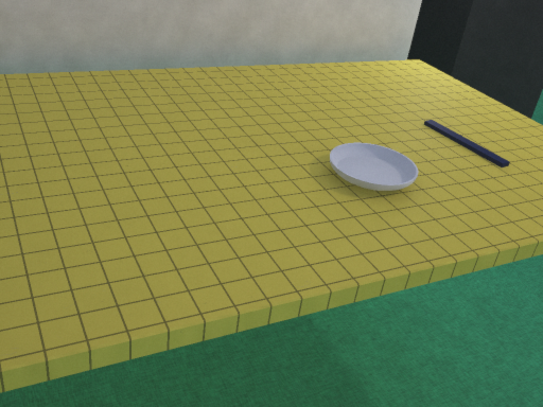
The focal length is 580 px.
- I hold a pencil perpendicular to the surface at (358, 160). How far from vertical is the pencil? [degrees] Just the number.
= 1
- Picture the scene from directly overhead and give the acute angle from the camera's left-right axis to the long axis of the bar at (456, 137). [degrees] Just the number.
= 56
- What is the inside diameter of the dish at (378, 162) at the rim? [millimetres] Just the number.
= 135
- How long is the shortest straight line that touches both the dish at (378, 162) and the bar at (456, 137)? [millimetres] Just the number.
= 182
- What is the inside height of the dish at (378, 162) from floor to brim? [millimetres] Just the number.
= 17
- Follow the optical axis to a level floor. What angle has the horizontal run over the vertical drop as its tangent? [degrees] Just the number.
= 59
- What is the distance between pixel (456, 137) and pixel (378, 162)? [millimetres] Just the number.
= 222
